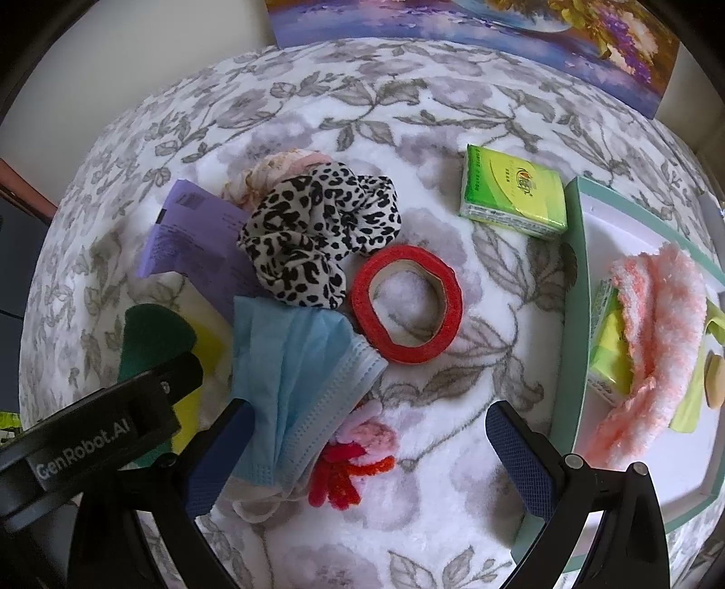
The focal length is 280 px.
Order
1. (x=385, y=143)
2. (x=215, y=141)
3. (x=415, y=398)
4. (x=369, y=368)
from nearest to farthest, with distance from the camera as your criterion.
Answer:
(x=369, y=368), (x=415, y=398), (x=385, y=143), (x=215, y=141)

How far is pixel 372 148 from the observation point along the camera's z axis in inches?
6.59

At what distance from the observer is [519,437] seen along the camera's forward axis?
0.076 m

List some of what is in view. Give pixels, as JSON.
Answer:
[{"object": "green tissue pack", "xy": [610, 358]}]

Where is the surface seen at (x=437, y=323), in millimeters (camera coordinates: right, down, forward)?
(36, 2, 139)

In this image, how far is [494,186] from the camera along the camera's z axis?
0.127m

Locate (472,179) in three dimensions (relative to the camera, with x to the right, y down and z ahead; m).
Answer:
(0.057, -0.075, 0.129)

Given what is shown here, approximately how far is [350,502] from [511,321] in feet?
0.400

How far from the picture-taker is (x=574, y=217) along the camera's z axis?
11.7cm

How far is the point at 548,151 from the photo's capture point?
0.156 metres

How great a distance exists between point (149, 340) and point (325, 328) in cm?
10.2

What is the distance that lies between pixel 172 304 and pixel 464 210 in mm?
196

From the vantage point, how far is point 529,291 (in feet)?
0.451

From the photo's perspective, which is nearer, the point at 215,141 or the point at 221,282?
the point at 221,282

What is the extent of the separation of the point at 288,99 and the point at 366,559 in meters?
0.360

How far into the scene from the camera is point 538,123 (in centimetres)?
16.3

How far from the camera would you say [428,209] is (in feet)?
0.502

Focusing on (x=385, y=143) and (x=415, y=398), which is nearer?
(x=415, y=398)
